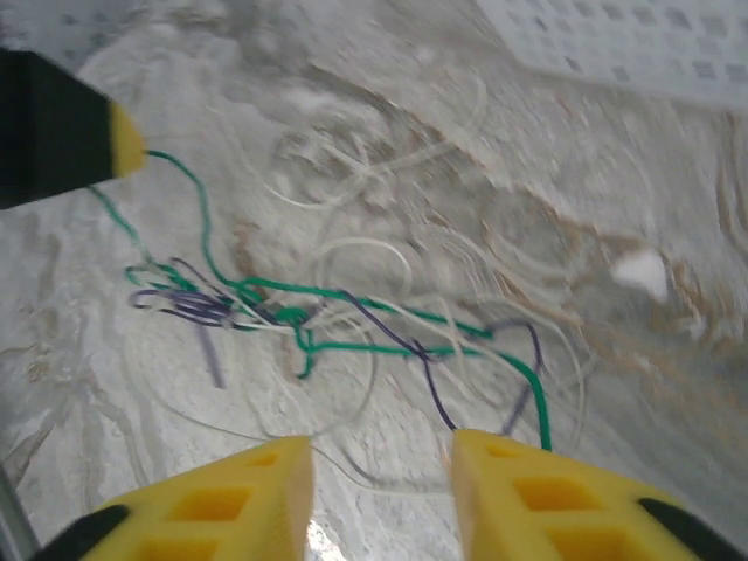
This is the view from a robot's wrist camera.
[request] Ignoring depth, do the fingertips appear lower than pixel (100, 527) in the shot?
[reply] no
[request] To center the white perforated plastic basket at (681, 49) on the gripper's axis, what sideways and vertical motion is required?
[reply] right by 10.9 cm, then up by 7.8 cm
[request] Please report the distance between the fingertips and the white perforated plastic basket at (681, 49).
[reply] about 17.5 cm
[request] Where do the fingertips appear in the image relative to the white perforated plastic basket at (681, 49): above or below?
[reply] below
